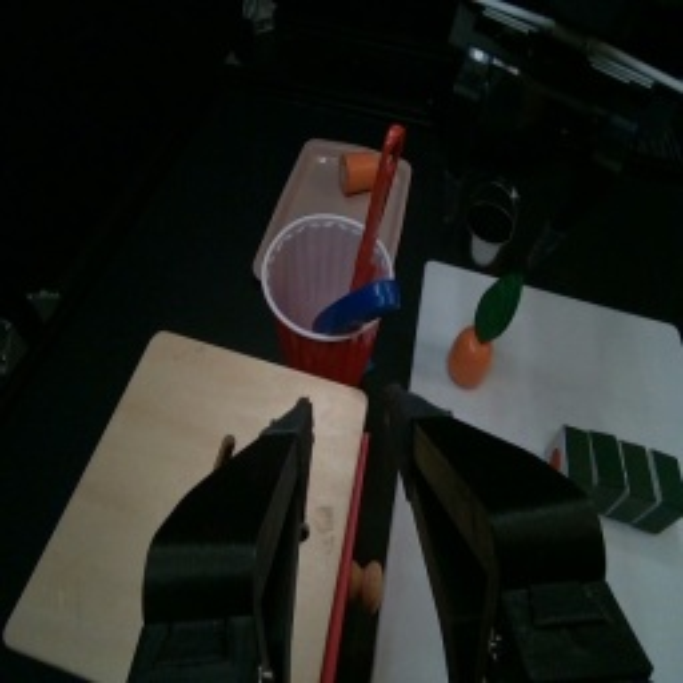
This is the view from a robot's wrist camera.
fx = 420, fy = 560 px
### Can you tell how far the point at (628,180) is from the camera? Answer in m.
0.570 metres

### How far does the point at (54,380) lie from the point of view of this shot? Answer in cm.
38.5 centimetres

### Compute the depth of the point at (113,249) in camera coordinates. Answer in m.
0.466 metres

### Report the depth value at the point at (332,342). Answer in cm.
28.4 centimetres

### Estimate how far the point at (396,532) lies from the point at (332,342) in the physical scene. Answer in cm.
13.1 centimetres

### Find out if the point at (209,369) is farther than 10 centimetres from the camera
yes

